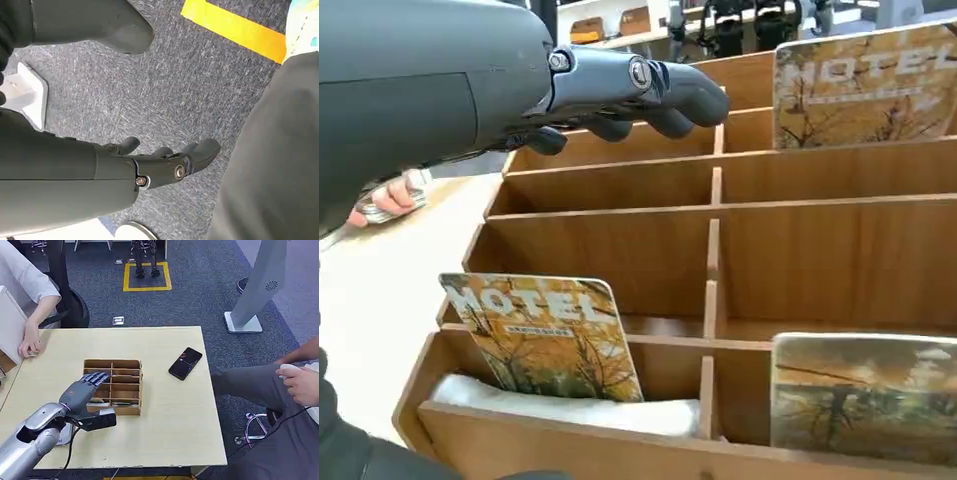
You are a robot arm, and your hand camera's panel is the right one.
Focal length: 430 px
The distance from the camera to the hotel card at (543, 334) is 12.4 cm.
The camera sees the spot at (902, 121) at a depth of 14.4 cm.
The distance from the camera to the spot at (851, 107) is 14.1 cm.
The spot at (581, 194) is at a depth of 18.3 cm.
The spot at (785, 165) sits 16.0 cm from the camera.
Comparing the spot at (488, 322) and the spot at (833, 243), the more distant object is the spot at (833, 243).
From the viewpoint of this photo, the spot at (670, 260) is 16.5 cm away.
